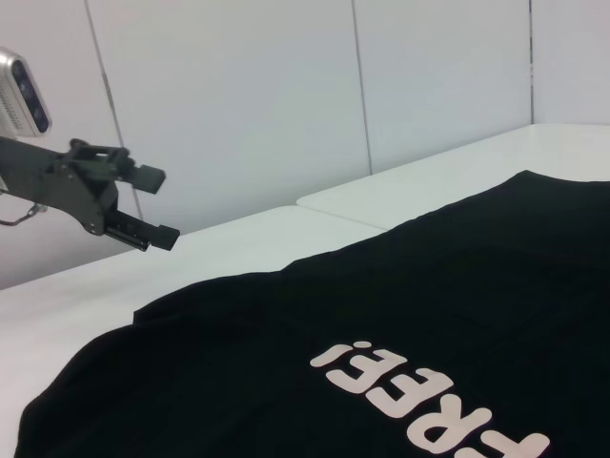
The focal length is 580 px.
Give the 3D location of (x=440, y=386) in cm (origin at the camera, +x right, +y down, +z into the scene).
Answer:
(8.4, 10.2, 37.7)

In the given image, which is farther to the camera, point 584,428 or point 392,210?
point 392,210

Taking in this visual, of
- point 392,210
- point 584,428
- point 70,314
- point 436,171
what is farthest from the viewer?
point 436,171

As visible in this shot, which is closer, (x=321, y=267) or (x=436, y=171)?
(x=321, y=267)

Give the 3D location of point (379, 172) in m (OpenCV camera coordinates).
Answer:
(0.123, -0.104, 1.029)

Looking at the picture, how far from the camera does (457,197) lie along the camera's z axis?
80.0cm

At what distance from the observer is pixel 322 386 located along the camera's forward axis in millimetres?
396

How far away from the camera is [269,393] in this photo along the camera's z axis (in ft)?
1.308

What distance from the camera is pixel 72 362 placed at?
0.470m

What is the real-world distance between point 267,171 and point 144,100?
0.217 metres

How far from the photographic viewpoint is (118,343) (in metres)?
0.484

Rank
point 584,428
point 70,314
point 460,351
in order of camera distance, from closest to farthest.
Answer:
point 584,428, point 460,351, point 70,314

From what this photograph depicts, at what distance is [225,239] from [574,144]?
0.616 m

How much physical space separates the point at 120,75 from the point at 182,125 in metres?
0.106

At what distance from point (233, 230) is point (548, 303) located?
1.498ft

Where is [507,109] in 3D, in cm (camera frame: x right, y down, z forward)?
(38.4, -23.7, 113.6)

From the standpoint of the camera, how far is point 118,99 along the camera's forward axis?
794mm

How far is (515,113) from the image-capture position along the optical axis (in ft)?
3.770

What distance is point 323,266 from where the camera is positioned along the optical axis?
60.9cm

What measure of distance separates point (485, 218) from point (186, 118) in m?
0.444

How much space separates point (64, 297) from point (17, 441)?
29.0cm

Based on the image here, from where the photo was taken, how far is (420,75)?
3.342 ft
